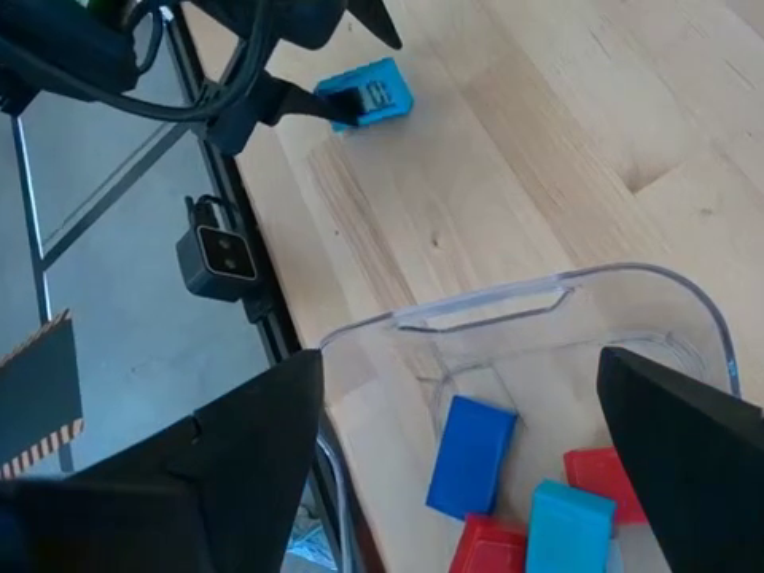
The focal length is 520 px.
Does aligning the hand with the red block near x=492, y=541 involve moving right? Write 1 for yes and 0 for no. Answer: 1
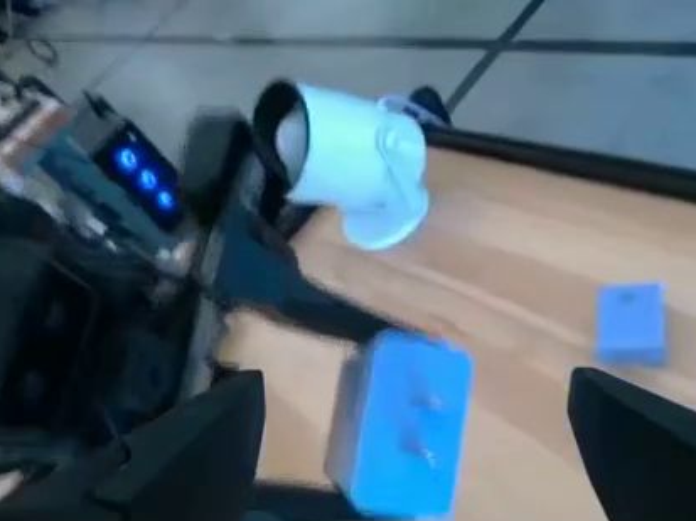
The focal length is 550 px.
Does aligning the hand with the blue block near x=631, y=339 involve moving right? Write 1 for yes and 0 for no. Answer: 1
